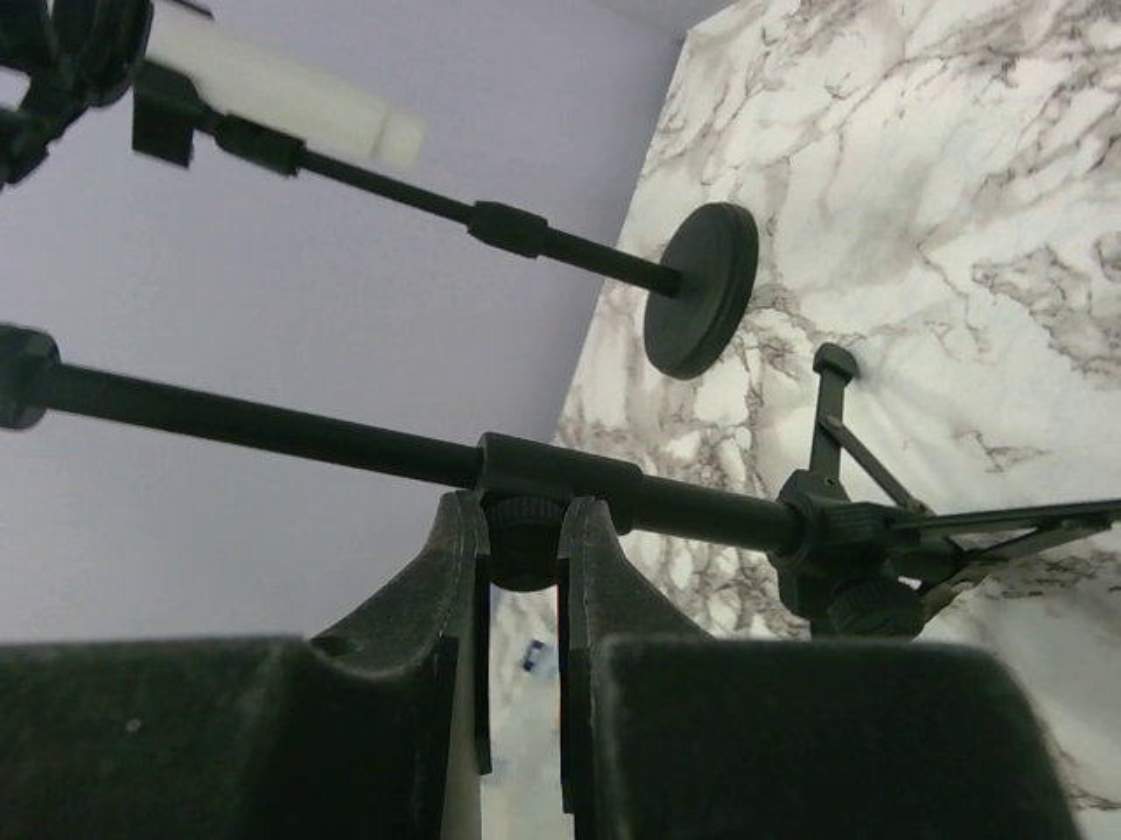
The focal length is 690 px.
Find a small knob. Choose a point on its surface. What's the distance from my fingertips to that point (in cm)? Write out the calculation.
Where the fingertips would meet: at (536, 514), depth ≈ 14.9 cm
Small knob: at (524, 545), depth ≈ 14.5 cm
Ahead = object depth − fingertip depth = 14.5 − 14.9 = -0.4 cm
Right of the fingertips ≈ -0.2 cm
Down from the fingertips ≈ 0.6 cm
Total distance = √(ahead² + right² + down²) = √((-0.4)² + (-0.2)² + 0.6²) = 0.7 cm
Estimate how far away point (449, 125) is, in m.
0.59
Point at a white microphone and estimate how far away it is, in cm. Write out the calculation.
Position in the image: (288, 84)
Edges: (268, 127), (295, 62)
Size in pixels = √((295 − 268)² + (127 − 62)²) = 70 px
True size ≈ 3.1 cm
Distance from the camera = focal length × true size / size in pixels = 690 × 3.1 / 70 = 30.6 cm
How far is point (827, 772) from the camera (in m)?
0.03
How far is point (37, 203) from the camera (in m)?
0.54
